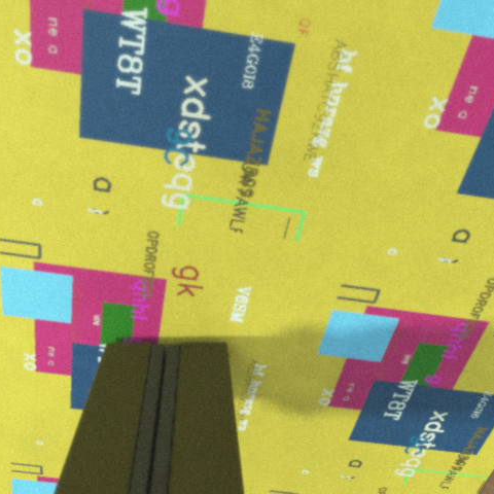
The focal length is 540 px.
Q1. How far off is the book from whoever took this picture?
A1. 8.9cm

Q2. Teleop question: on the wrist feed, do I drive up or down to aim at the book?
A2. Up

Q3. What is the lateral distance, with direction, from the gripper tips to the book?
A3. Right: 0.7cm

